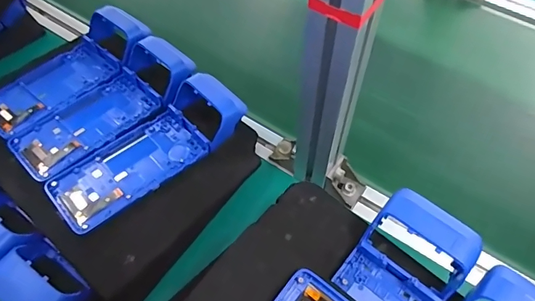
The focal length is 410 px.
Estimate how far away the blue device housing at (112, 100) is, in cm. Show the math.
Edge pixels: (27, 170), (181, 53)
Actual span ≈ 23.6 cm
Apparent span = √((181 − 27)² + (170 − 53)²) = 193 px
Depth = focal length × actual span / apparent span = 410 × 23.6 / 193 = 50.1 cm
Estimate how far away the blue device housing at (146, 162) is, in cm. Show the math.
Edge pixels: (61, 217), (231, 91)
Actual span ≈ 23.8 cm
Apparent span = √((231 − 61)² + (217 − 91)²) = 212 px
Depth = focal length × actual span / apparent span = 410 × 23.8 / 212 = 46.0 cm
